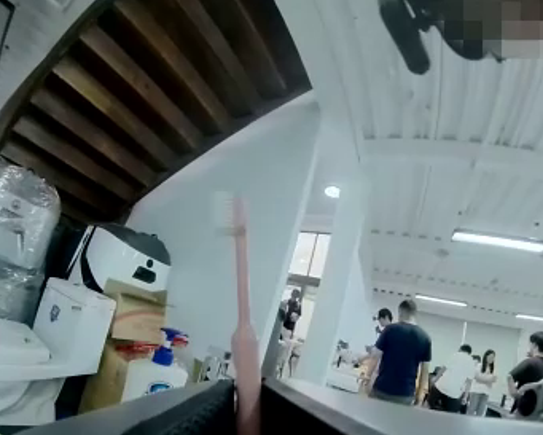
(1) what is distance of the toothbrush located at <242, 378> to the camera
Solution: 8.4 cm
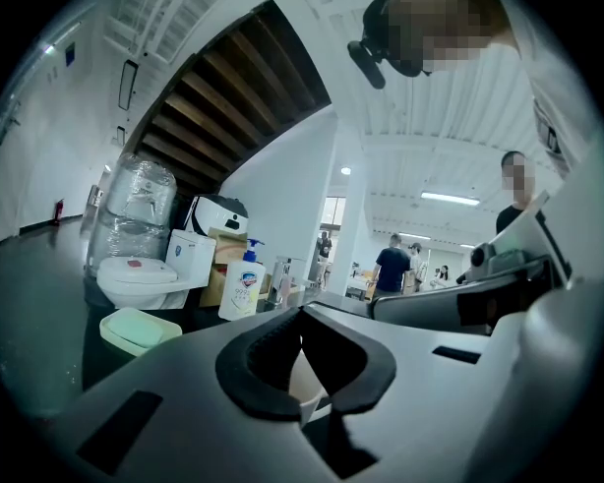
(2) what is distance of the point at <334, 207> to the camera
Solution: 405.0 cm
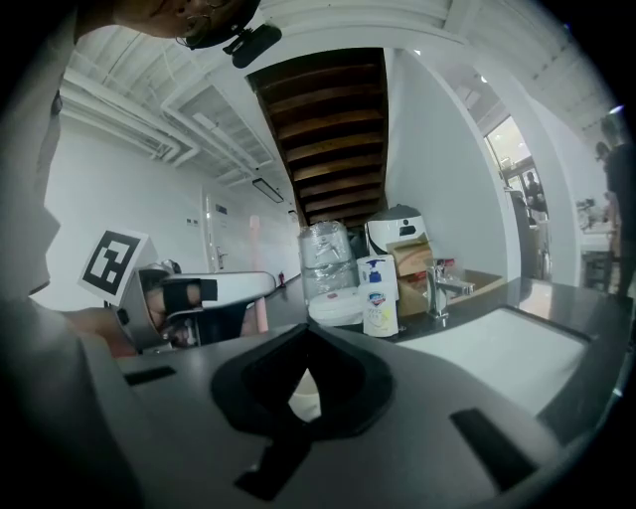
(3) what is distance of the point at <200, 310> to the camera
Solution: 11.0 cm
